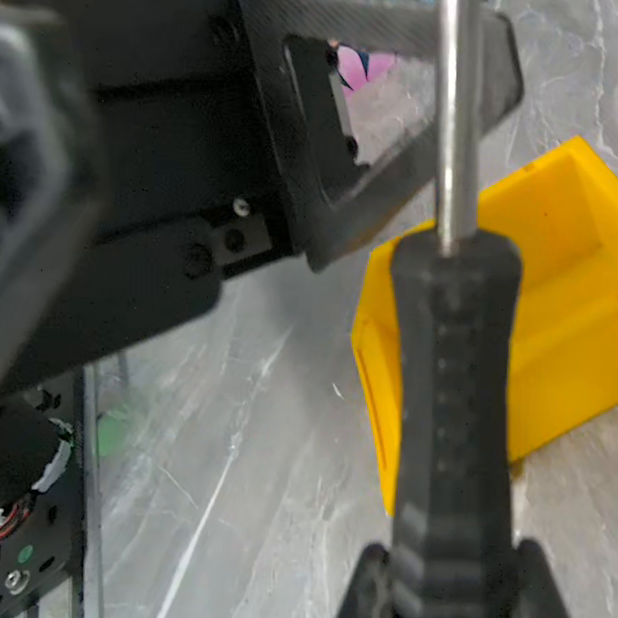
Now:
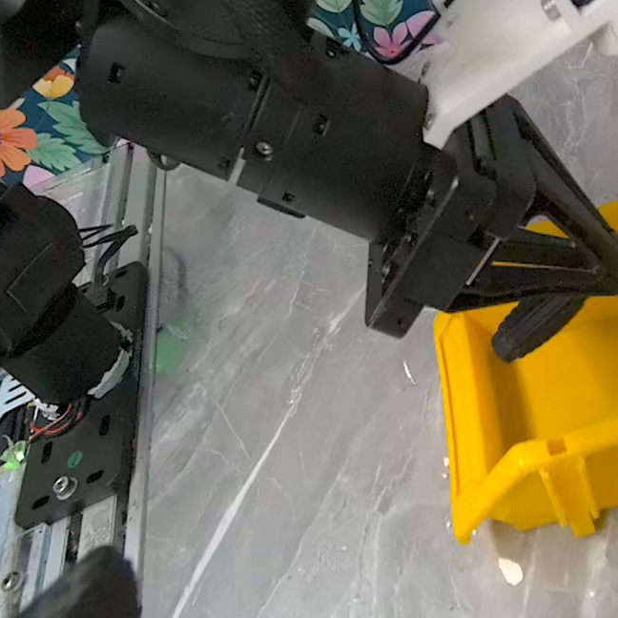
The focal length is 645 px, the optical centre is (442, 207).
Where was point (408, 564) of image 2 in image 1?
[354, 554]
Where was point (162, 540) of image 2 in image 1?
[121, 605]
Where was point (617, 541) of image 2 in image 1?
[534, 482]
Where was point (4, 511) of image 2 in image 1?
out of view
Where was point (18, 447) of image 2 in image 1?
out of view
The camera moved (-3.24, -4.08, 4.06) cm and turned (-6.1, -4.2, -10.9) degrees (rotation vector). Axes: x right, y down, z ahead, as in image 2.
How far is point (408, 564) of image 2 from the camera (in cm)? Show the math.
In image 1: (354, 554)
Lens distortion: small, but non-square pixels can throw off triangulation
Estimated depth ≈ 32.0 cm
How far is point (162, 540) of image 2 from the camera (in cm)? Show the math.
In image 1: (121, 605)
Lens distortion: small, but non-square pixels can throw off triangulation
Estimated depth ≈ 37.0 cm
